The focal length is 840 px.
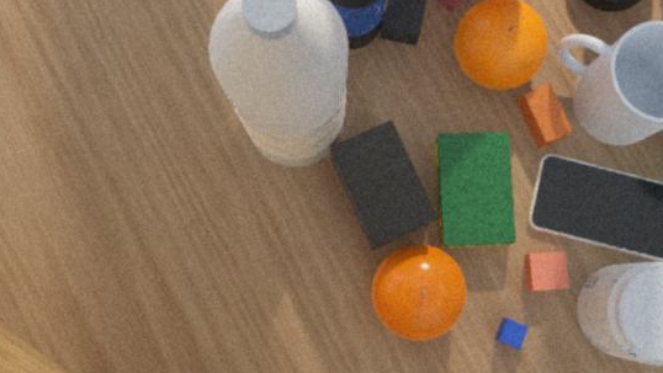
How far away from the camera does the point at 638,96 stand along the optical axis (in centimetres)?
76.0

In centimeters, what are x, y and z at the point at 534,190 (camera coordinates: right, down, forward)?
(18.4, 0.4, 75.0)

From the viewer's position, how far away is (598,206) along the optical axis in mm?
744

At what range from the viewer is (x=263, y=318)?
0.742 m

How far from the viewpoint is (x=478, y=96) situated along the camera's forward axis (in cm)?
76.5

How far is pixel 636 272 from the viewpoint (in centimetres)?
64.4

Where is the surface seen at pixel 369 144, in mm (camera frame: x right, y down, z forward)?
(31, -34, 679)

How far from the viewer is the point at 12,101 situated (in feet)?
2.515

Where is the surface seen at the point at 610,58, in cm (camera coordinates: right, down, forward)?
(22.6, -10.4, 65.9)

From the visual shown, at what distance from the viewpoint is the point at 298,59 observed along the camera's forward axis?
0.493m

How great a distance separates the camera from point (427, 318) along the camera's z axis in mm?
673

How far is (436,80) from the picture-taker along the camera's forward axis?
767 mm
